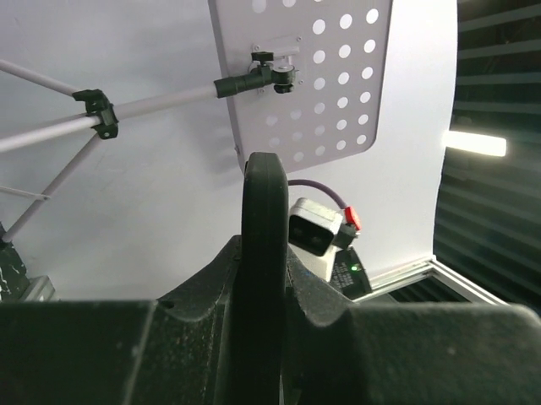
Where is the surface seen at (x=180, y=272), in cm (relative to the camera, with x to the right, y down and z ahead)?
(-19.0, 15.4, 75.1)

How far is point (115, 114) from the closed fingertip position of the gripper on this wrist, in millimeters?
355

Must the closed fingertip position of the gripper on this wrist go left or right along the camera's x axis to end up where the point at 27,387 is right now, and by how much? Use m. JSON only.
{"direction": "left", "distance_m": 0.019}

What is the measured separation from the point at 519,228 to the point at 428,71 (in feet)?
6.315

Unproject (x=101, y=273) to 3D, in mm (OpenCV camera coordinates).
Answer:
(-349, 147, 702)

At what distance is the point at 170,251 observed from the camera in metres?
0.723

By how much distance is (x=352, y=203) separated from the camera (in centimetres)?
79.5

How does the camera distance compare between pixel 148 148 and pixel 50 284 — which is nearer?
pixel 148 148

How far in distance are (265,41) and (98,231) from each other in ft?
1.582

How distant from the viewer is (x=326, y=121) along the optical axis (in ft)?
1.928

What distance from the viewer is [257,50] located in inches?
18.64

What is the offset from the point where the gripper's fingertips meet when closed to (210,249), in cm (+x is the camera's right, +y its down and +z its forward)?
(-12.0, 8.1, 59.7)

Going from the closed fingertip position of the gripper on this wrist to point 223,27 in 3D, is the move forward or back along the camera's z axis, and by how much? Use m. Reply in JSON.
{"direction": "forward", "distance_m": 0.294}

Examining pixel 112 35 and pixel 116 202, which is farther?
pixel 116 202

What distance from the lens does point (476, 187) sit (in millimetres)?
2331

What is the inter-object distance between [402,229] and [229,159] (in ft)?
1.654

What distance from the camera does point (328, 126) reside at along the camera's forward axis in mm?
594

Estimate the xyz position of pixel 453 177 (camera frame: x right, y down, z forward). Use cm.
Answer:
(145.2, -21.2, 252.1)

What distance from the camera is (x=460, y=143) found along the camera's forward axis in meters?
2.331

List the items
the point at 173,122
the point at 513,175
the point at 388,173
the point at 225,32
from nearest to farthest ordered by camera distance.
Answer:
the point at 225,32 → the point at 173,122 → the point at 388,173 → the point at 513,175

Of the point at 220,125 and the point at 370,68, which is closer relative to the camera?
the point at 370,68

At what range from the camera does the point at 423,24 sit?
660 mm

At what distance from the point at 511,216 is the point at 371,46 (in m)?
2.165

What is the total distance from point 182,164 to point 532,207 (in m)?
2.212

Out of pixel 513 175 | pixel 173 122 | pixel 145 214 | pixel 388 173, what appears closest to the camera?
pixel 173 122

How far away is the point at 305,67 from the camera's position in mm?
513

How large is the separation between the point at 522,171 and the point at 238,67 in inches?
86.25
